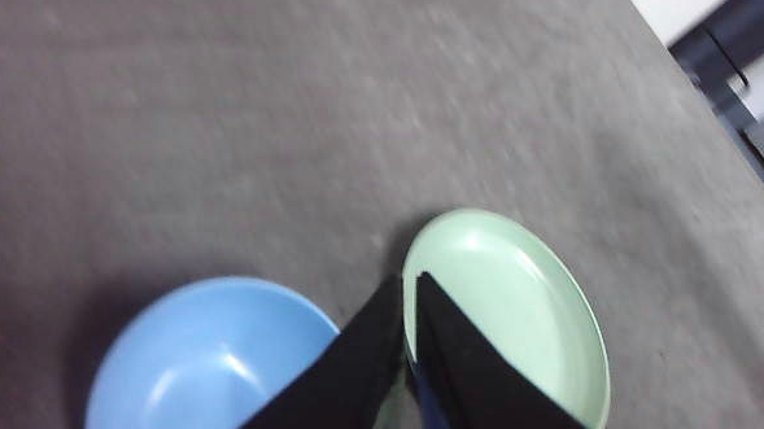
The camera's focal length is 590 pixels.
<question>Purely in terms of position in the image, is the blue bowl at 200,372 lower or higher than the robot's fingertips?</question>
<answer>In the image, the blue bowl at 200,372 appears lower than the robot's fingertips.</answer>
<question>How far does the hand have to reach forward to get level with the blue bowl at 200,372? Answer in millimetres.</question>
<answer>Estimated 166 millimetres.</answer>
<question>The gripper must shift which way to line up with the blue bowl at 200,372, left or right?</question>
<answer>Left, no doubt.</answer>
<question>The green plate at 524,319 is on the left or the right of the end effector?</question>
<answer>The green plate at 524,319? right.</answer>
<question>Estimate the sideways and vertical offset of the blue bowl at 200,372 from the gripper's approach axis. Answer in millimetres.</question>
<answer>Move 120 millimetres left and 165 millimetres down.</answer>
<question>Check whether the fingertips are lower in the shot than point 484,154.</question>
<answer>Yes.</answer>
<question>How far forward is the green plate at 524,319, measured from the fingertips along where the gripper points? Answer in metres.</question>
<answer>Close to 0.300 metres.</answer>
